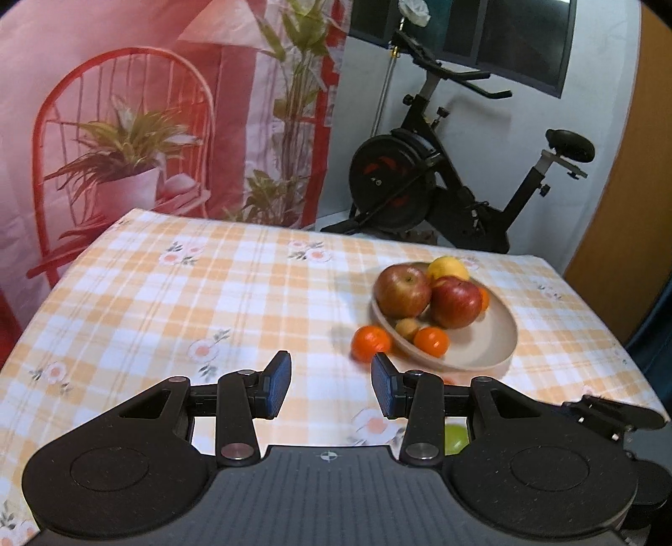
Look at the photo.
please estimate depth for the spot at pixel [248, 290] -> ~37.3 centimeters
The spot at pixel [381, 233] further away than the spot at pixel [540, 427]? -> yes
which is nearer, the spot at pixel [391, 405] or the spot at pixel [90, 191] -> the spot at pixel [391, 405]
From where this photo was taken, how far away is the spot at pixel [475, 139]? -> ~128.9 centimeters
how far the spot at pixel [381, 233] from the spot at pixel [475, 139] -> ~69.3 centimeters
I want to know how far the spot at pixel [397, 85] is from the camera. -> ~144.1 centimeters
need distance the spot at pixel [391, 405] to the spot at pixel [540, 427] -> ~5.6 centimeters
